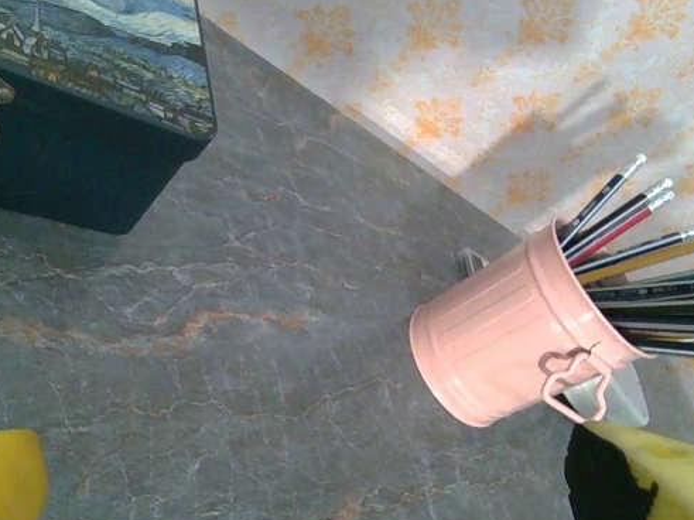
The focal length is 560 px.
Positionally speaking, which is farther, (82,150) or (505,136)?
(505,136)

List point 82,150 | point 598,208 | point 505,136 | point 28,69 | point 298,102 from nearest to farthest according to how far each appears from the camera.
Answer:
point 28,69, point 82,150, point 598,208, point 298,102, point 505,136

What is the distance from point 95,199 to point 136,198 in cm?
1.7

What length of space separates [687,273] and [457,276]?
0.168m

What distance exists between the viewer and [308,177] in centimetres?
39.9

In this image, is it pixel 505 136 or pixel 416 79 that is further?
pixel 505 136

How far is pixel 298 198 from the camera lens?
0.376 meters

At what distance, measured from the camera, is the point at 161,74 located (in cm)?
21.9

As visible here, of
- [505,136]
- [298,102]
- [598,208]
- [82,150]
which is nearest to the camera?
[82,150]

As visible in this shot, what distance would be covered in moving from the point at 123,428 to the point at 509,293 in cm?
22.0

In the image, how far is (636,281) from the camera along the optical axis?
14.21 inches

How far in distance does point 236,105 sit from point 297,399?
0.705 ft

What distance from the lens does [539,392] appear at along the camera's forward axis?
335mm

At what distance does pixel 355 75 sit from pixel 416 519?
372mm

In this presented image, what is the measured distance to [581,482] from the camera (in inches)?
3.66

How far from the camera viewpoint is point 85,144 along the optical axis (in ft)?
0.661

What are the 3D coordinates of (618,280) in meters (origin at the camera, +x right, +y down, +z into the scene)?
(0.171, 0.013, 0.366)

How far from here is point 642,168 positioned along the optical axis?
2.023 feet

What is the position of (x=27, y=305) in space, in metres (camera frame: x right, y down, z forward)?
(-0.125, 0.018, 0.207)

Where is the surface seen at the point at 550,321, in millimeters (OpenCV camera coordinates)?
(109, 33, 311)

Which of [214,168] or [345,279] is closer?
[214,168]

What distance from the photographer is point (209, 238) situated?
296mm

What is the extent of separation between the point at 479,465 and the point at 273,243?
0.187 meters
